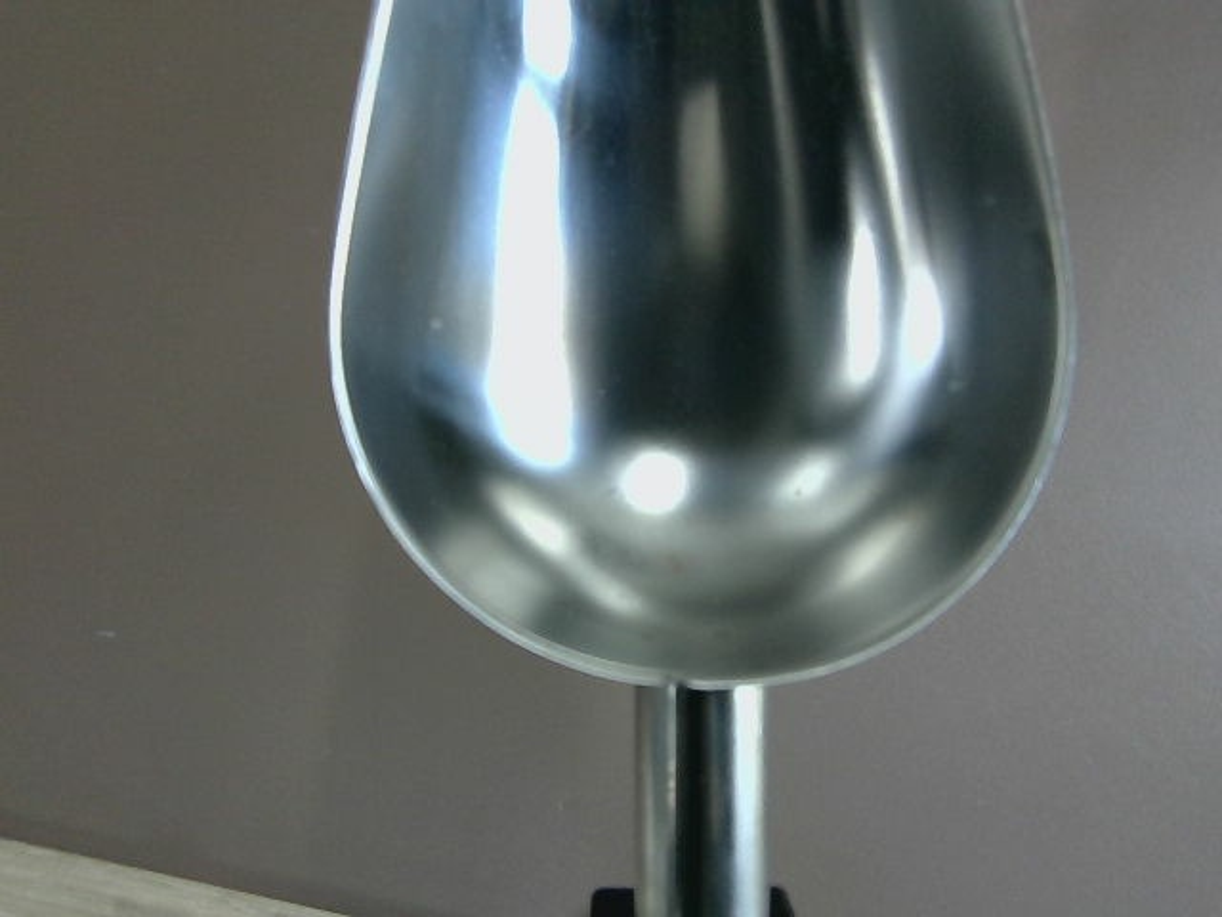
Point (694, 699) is 8.9 inches above the table.
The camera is 13.4 inches above the table.
